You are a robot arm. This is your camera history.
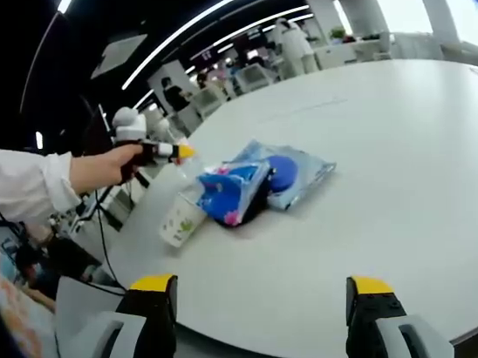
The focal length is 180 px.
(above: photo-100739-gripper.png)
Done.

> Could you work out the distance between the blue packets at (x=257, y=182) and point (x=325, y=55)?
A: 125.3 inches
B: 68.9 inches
A
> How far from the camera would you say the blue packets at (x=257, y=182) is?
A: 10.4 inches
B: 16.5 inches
A
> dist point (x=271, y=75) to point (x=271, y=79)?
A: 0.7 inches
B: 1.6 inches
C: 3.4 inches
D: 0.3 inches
C
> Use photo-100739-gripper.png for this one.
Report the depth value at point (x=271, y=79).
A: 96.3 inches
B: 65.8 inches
A
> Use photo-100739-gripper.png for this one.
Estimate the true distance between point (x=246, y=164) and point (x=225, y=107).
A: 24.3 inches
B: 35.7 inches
B
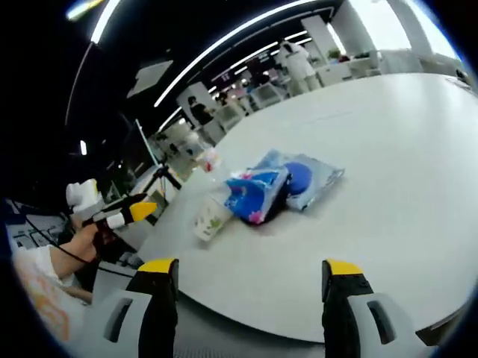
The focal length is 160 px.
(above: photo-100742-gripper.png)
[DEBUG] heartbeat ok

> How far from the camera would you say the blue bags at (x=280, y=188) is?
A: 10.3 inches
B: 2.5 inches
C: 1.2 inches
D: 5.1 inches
A
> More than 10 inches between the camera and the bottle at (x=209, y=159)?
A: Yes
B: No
A
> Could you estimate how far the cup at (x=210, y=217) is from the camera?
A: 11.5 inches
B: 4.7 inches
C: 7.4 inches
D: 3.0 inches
A
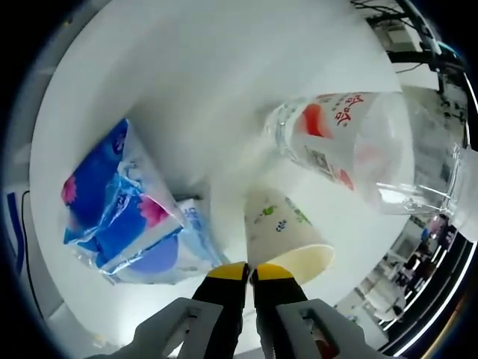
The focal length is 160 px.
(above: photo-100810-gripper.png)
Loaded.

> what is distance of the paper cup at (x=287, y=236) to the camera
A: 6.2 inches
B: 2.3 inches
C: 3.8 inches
C
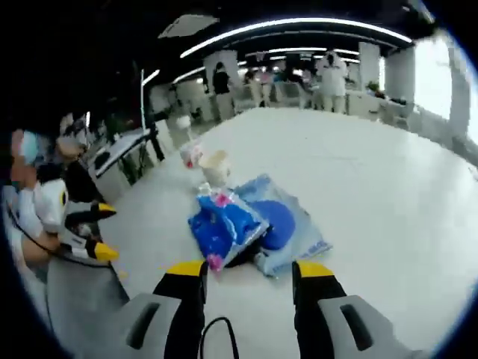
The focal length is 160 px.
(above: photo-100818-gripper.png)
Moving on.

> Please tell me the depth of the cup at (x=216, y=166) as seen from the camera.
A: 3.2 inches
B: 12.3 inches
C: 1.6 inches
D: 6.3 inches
B
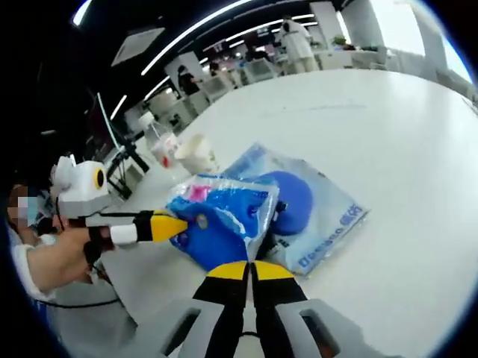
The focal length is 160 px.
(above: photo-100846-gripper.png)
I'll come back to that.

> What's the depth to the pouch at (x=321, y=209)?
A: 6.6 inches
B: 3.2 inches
A
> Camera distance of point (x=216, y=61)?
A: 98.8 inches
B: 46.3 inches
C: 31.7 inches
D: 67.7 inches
A
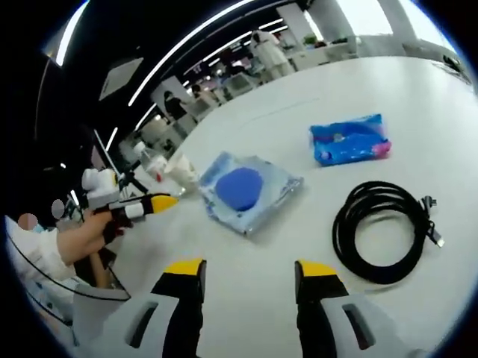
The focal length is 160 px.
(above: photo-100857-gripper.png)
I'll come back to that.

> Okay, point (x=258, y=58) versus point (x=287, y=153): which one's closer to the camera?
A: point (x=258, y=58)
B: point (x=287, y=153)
B
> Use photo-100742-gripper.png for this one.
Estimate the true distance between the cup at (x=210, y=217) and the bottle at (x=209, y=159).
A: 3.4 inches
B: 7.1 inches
B
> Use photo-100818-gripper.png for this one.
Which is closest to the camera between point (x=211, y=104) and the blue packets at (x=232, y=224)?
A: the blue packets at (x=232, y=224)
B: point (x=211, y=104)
A
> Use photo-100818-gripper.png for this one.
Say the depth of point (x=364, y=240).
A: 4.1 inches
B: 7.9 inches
B
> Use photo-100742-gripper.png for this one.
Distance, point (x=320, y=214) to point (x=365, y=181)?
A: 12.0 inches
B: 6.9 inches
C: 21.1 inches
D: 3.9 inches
D
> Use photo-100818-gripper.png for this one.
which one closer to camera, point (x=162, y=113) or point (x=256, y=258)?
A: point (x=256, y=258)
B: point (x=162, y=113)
A
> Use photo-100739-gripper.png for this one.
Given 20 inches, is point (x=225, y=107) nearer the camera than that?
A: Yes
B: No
B
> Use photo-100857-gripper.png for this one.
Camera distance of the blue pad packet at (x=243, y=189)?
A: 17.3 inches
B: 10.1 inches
B
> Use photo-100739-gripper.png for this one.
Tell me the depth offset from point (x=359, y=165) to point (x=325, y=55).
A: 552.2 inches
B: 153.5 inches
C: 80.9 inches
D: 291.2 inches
C
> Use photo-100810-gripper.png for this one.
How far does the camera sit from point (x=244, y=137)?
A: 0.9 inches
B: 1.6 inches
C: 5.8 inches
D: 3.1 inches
C
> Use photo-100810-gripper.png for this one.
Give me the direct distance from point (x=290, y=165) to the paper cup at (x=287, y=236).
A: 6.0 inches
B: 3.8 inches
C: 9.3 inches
B
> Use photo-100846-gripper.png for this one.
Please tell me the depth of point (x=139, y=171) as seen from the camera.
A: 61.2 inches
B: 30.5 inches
A
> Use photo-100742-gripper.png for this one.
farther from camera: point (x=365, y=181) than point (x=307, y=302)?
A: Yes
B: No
A
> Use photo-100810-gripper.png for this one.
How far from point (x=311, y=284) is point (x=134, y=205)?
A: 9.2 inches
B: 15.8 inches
B
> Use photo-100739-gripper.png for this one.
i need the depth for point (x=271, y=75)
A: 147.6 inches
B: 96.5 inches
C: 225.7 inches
B
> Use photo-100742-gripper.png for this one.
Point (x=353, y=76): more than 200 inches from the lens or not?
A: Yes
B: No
B
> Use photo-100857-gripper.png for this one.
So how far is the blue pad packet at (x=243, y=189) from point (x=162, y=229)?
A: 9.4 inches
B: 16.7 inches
A
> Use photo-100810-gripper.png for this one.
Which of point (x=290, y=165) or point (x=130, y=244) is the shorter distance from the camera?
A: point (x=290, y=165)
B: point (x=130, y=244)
B
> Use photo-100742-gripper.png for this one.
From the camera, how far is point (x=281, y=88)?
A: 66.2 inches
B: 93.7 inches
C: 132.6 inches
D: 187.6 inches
B
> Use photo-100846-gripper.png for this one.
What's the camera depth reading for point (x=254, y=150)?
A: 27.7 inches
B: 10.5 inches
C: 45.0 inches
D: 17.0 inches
B
